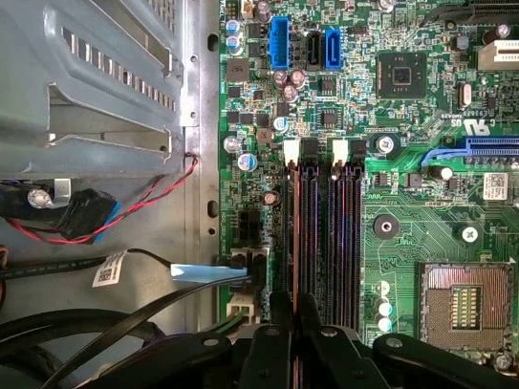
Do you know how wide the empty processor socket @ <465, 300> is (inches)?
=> About 1.6 inches.
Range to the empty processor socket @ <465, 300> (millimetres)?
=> About 180 millimetres.
